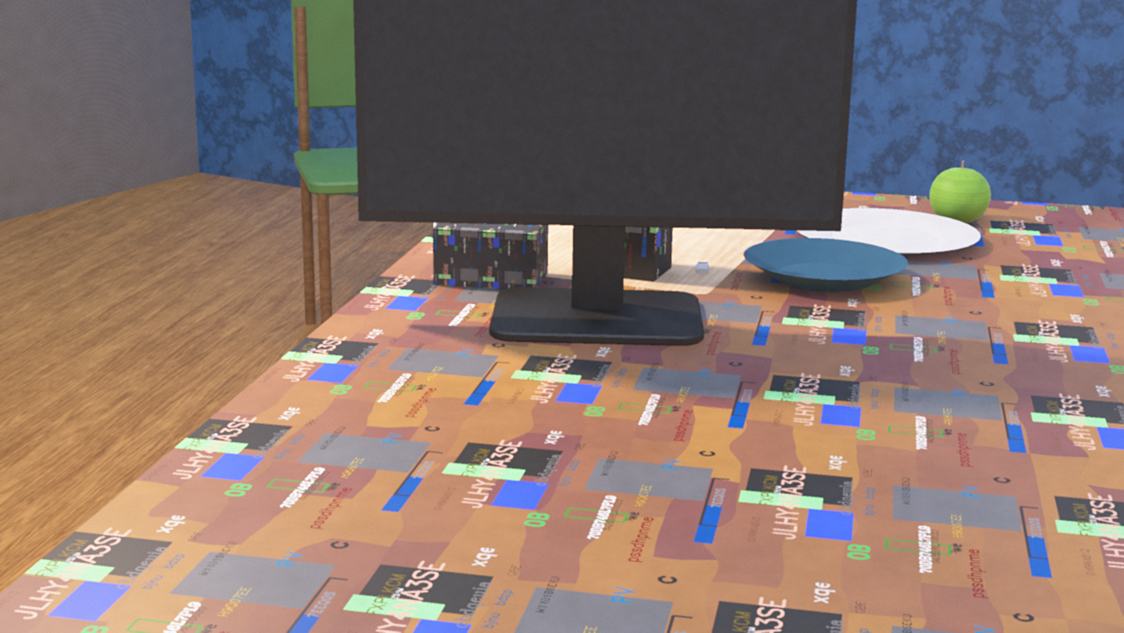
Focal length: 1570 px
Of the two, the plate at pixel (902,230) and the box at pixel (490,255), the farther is the plate.
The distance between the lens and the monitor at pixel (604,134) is 1.60 m.
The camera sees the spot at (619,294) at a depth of 1.66 m.
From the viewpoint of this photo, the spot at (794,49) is 1.57 m away.
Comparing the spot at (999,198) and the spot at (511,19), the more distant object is the spot at (999,198).
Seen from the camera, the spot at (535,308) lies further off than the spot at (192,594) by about 0.61 m.
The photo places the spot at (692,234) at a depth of 2.02 m.
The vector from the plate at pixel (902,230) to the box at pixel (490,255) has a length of 0.60 m.
